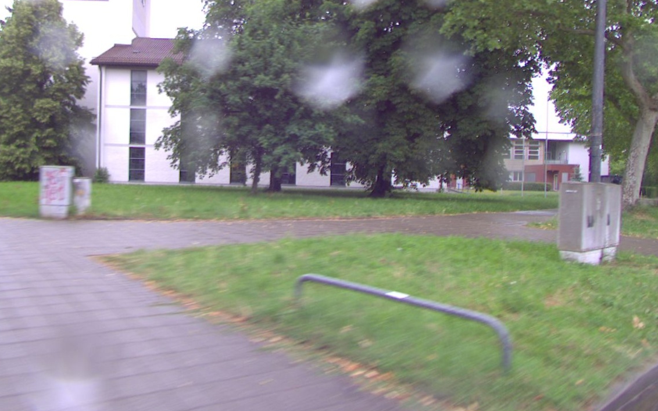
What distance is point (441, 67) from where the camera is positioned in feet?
83.0

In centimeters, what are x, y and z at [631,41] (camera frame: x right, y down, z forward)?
(996, -527, 2061)

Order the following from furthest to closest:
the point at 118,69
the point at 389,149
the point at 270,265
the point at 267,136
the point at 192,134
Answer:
the point at 118,69
the point at 192,134
the point at 389,149
the point at 267,136
the point at 270,265

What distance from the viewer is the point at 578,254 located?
1001cm

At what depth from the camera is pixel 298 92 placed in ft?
66.5

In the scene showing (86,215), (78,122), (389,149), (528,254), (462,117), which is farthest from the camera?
(78,122)

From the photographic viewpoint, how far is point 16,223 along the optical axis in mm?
9959

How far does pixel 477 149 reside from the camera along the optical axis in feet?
92.0

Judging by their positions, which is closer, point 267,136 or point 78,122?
point 267,136

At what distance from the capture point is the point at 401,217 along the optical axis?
53.2 feet

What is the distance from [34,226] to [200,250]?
4281mm

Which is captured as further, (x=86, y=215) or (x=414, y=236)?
(x=86, y=215)

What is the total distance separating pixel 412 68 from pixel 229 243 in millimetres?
17128

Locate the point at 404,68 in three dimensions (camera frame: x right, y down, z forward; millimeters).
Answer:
(3046, -5398, 24072)

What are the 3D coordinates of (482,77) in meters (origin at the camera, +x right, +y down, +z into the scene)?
(6.88, -5.63, 27.17)

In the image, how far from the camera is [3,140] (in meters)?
42.2

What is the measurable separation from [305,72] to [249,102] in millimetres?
2420

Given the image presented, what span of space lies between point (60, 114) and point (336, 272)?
4324 centimetres

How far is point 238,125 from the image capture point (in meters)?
20.3

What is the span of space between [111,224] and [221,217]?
294 cm

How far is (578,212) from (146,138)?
3980 centimetres

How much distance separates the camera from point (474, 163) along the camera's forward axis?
1097 inches

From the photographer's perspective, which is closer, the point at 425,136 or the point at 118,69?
the point at 425,136
